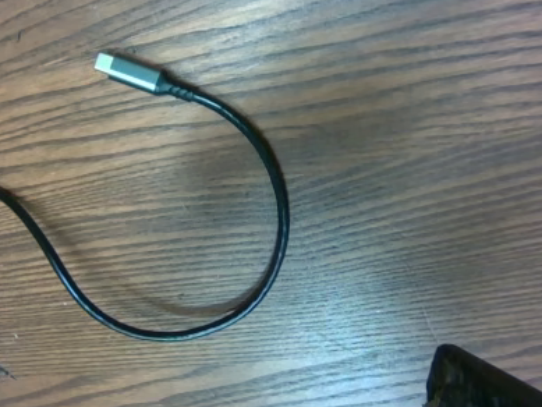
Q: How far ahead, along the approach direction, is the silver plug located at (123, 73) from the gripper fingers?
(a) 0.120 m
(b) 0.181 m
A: a
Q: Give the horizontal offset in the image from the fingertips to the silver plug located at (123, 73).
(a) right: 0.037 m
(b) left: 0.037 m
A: b
